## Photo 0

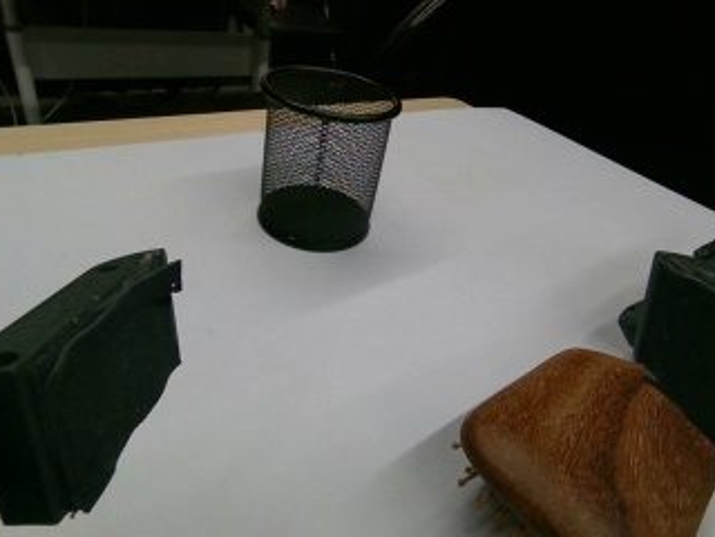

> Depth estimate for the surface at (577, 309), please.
335 millimeters
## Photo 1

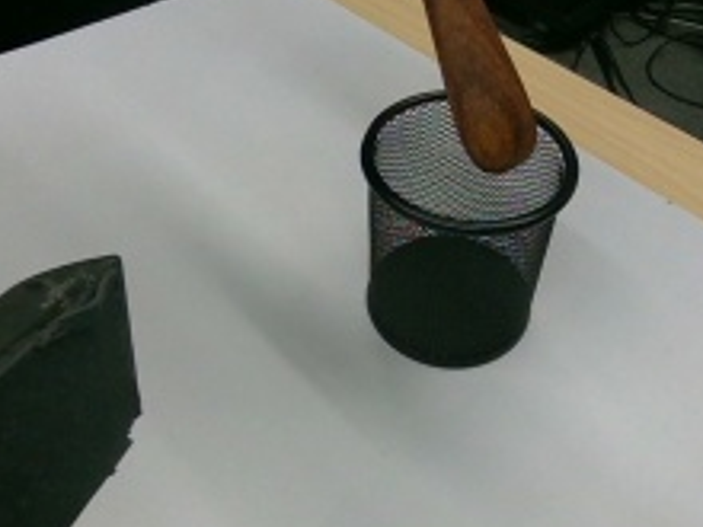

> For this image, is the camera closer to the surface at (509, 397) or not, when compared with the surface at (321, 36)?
yes
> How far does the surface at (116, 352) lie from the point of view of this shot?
85 millimeters
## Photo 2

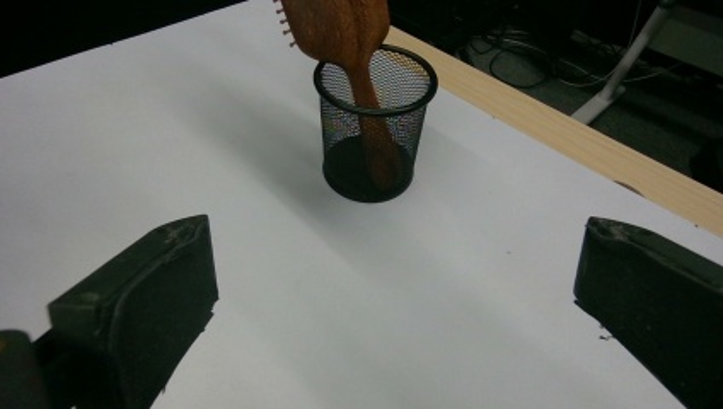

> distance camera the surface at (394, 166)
290 millimeters
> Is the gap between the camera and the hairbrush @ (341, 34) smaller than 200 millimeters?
no
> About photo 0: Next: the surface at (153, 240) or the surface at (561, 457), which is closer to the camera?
the surface at (561, 457)
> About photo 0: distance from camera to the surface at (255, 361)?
251 millimeters
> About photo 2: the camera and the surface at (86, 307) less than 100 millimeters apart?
yes
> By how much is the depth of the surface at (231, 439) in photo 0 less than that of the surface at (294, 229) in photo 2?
84 millimeters
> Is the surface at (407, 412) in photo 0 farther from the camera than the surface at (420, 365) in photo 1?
no
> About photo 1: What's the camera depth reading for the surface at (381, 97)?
473 millimeters
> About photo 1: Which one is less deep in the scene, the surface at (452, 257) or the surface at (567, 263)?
the surface at (452, 257)
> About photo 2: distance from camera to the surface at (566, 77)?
1603 millimeters
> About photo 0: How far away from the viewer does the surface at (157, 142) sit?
423 millimeters
